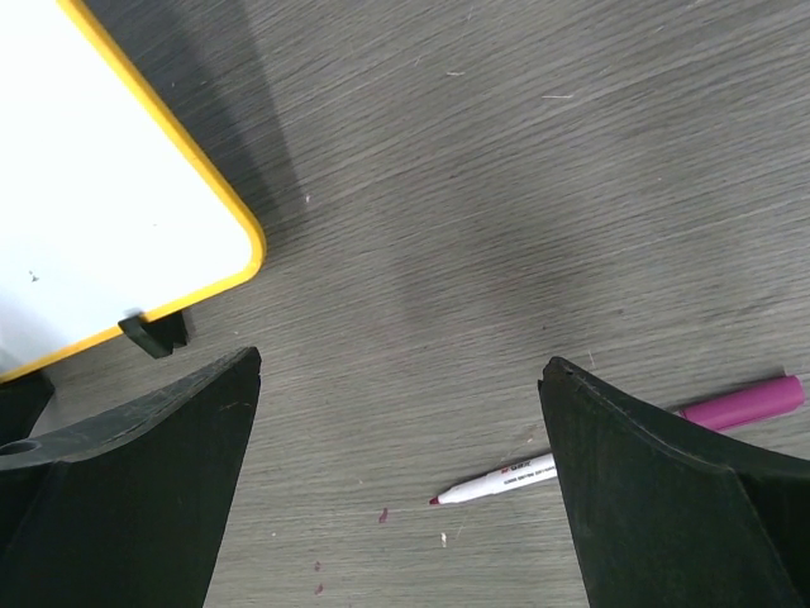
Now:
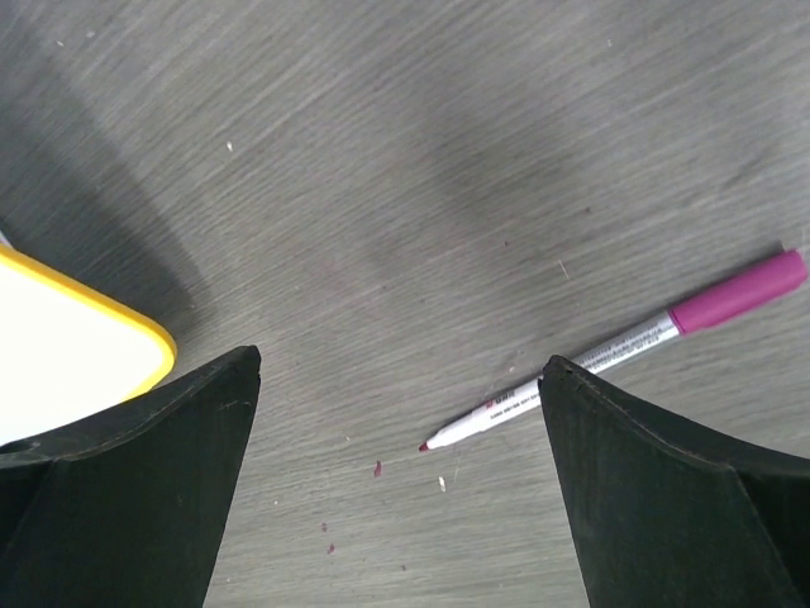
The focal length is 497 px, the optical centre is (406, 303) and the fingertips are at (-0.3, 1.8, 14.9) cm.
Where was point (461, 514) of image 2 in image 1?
[456, 573]
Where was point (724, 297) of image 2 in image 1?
[731, 406]
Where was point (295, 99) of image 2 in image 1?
[377, 170]
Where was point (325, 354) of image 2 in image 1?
[356, 398]
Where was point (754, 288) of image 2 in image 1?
[758, 403]
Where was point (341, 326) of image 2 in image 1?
[376, 375]
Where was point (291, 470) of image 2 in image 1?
[297, 504]
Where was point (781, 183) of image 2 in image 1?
[788, 318]
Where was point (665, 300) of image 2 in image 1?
[677, 401]
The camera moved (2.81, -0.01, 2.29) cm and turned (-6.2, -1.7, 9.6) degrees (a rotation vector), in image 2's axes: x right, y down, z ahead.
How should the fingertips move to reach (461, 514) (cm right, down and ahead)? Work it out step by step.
Same point in image 1: (456, 573)
Lens distortion: small
Corrected for the turn = (456, 573) rotated by (6.2, 1.7, -9.6) degrees = (506, 496)
Disparity in x = 506 - 461 = 45 px
Pixels from centre = 506 - 406 = 100 px
Depth = (focal length · move right - pixels from centre · move ahead) / disparity = (497 · 2.81 - 100 · 2.29) / 45 = (1396.57 - 229) / 45 = 1167.57 / 45 = 25.9 cm
Right of the camera = (x - centre x) · depth / focal length = (461 - 406) · 25.9 / 497 = 2.9 cm
Down from the camera = (y - centre y) · depth / focal length = (514 - 303) · 25.9 / 497 = 11.0 cm
Offset = (right, down, depth) - fingertips = (2.9, 11.0, 25.9) - (-0.3, 1.8, 14.9) = (3.2, 9.2, 11.0) cm
Between the fingers? no
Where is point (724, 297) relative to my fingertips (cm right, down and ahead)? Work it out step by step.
Same point in image 1: (731, 406)
Lens distortion: small
Corrected for the turn = (731, 406) rotated by (6.2, 1.7, -9.6) degrees = (757, 296)
Disparity in x = 757 - 724 = 33 px
Pixels from centre = 757 - 406 = 351 px
Depth = (focal length · move right - pixels from centre · move ahead) / disparity = (497 · 2.81 - 351 · 2.29) / 33 = (1396.57 - 803.79) / 33 = 592.78 / 33 = 18.0 cm
Right of the camera = (x - centre x) · depth / focal length = (724 - 406) · 18.0 / 497 = 11.5 cm
Down from the camera = (y - centre y) · depth / focal length = (297 - 303) · 18.0 / 497 = -0.2 cm
Offset = (right, down, depth) - fingertips = (11.5, -0.2, 18.0) - (-0.3, 1.8, 14.9) = (11.8, -2.0, 3.1) cm
Between the fingers? no
